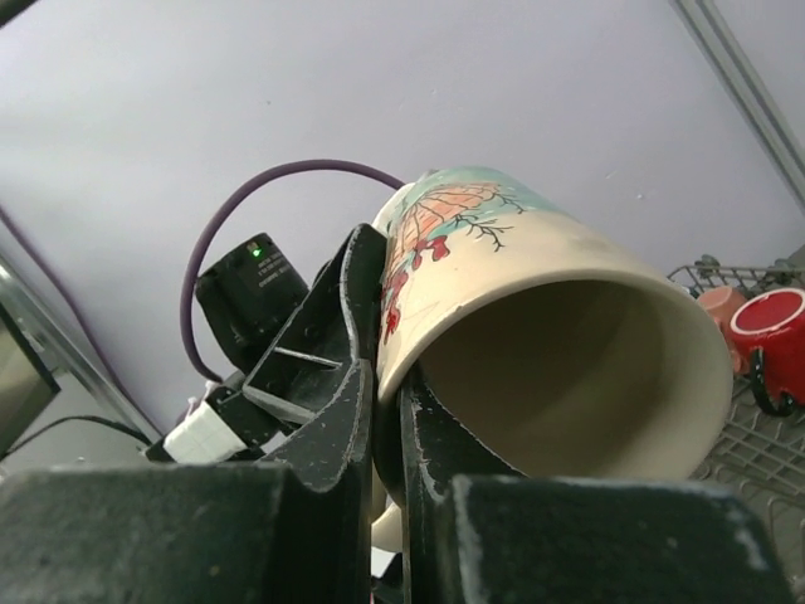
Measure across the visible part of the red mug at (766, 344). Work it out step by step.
Actual span ≈ 12.1 cm
Endpoints: (766, 293), (766, 412)
Apparent span = 412 - 293 = 119 px
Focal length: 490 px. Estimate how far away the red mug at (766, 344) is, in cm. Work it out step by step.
Depth = focal length × actual span / apparent span = 490 × 12.1 / 119 = 49.8 cm
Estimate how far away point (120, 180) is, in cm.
67.9
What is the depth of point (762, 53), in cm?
68.9
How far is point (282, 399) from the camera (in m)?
0.207
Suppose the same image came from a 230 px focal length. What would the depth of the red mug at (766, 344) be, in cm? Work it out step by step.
Depth = focal length × actual span / apparent span = 230 × 12.1 / 119 = 23.4 cm
